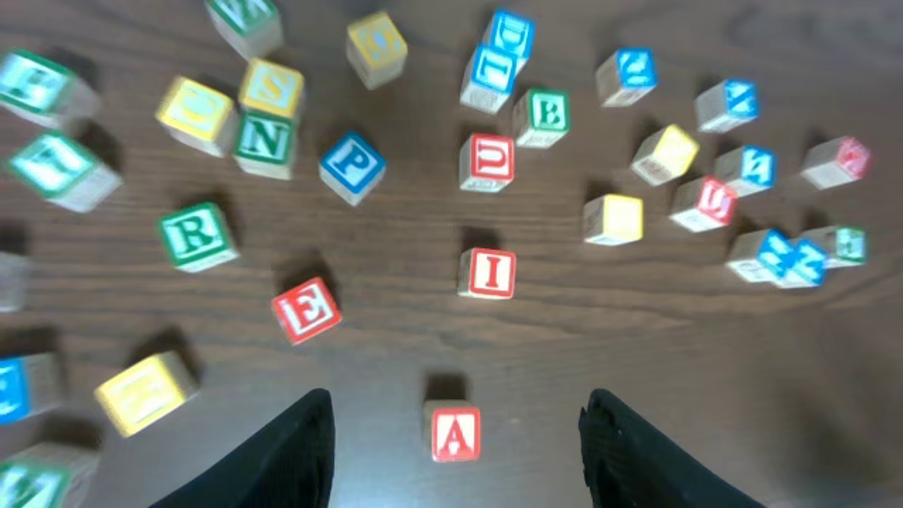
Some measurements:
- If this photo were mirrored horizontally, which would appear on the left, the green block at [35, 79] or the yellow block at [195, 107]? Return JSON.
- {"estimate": "the yellow block"}
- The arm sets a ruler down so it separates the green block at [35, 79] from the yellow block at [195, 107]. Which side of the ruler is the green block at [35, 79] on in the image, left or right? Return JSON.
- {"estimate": "left"}
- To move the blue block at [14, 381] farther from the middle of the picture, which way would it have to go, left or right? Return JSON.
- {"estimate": "left"}
